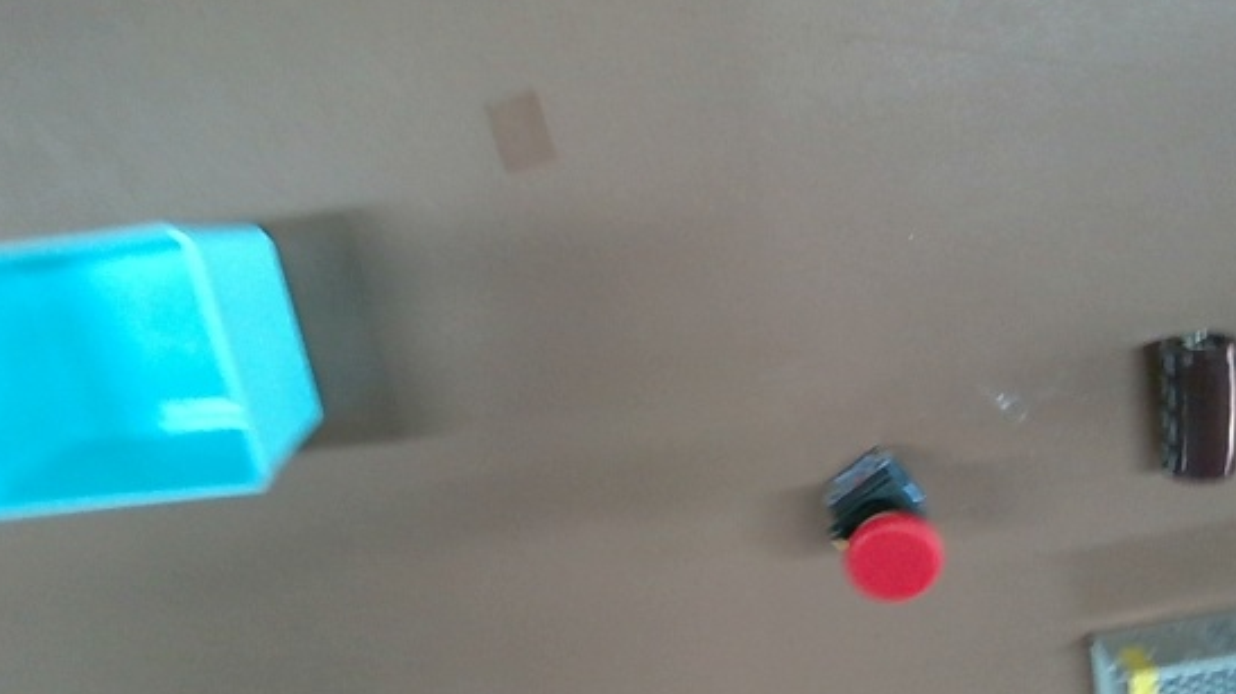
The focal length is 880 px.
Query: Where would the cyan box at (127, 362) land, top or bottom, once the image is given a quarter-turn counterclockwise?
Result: bottom
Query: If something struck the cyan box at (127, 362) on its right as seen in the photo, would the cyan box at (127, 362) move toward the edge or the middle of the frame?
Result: the edge
